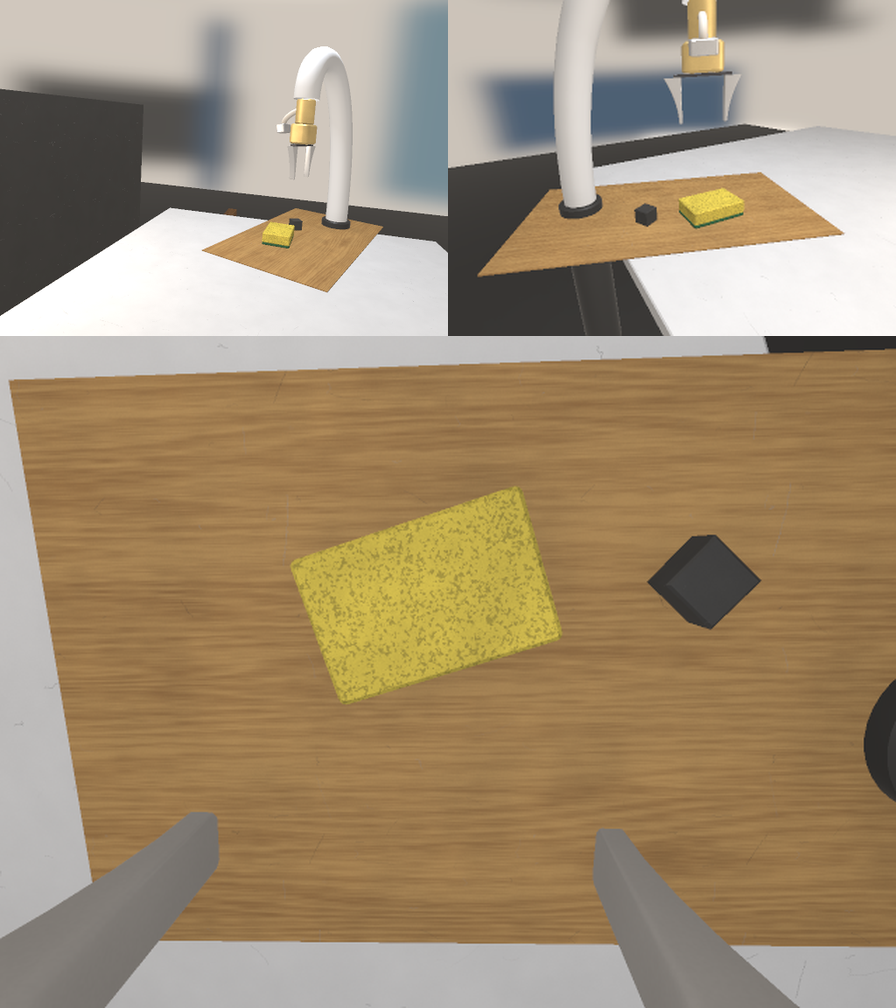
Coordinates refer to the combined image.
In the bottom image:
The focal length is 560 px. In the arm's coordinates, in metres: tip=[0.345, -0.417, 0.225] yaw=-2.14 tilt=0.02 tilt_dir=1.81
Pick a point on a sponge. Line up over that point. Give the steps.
Sponge: pixel (429, 597)
Spot straight below the gripper: (443, 672)
Error right in the picture ≈ -0.007 m
Error up in the picture ≈ 0.042 m
Picture right, in the arm's axes = (cos(yaw), sin(yaw)) = (cos(-2.14), sin(-2.14)) = (-0.539, -0.842)
Picture up, in the arm's axes = (-sin(yaw), cos(yaw)) = (0.842, -0.539)
Move = error right × picture right + error up × picture up = -0.007 × (-0.539, -0.842) + 0.042 × (0.842, -0.539) = (0.039, -0.017) m
Target = tip + move = (0.345, -0.417) + (0.039, -0.017) = (0.384, -0.434) m
Length of the move = √(0.039² + (-0.017)²) = 0.043 m
Already lined up (within 0.02 m)? 0.043 ≥ 0.02, so no
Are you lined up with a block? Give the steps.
Block: pixel (704, 579)
Spot straight below the gripper: (443, 672)
Error right in the picture ≈ 0.118 m
Error up in the picture ≈ 0.054 m
Picture right, in the arm's axes = (cos(yaw), sin(yaw)) = (cos(-2.14), sin(-2.14)) = (-0.539, -0.842)
Picture up, in the arm's axes = (-sin(yaw), cos(yaw)) = (0.842, -0.539)
Move = error right × picture right + error up × picture up = 0.118 × (-0.539, -0.842) + 0.054 × (0.842, -0.539) = (-0.018, -0.128) m
Target = tip + move = (0.345, -0.417) + (-0.018, -0.128) = (0.327, -0.545) m
Length of the move = √((-0.018)² + (-0.128)²) = 0.129 m
Lined up (within 0.02 m)? 0.129 ≥ 0.02, so no
